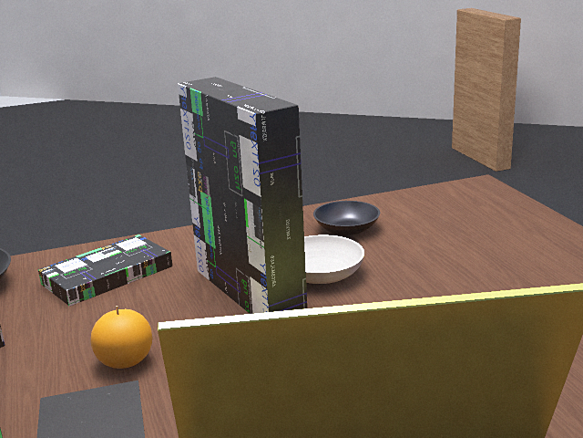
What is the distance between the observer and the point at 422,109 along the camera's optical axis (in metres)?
4.352

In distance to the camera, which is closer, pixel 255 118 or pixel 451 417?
pixel 451 417

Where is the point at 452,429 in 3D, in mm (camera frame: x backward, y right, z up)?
(-656, 141, -184)

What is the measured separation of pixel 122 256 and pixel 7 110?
4.358 metres

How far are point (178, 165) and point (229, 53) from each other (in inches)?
46.29

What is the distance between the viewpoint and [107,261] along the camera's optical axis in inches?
41.09

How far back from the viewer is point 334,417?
0.625 meters

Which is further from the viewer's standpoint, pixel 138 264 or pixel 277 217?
pixel 138 264

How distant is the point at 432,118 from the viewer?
4.349m

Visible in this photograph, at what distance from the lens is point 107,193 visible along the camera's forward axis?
3.446 m

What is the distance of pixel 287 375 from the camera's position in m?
0.581

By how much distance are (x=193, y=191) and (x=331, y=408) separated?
0.456m

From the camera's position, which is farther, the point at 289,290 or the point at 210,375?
the point at 289,290

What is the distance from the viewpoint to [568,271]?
100.4 centimetres

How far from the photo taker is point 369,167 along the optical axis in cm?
361.4

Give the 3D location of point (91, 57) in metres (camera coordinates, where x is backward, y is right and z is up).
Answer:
(-5.032, -1.341, 1.079)

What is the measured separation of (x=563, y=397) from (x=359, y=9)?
3.764 metres

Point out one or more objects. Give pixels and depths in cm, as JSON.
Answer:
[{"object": "box", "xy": [104, 269], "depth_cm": 102.0}]
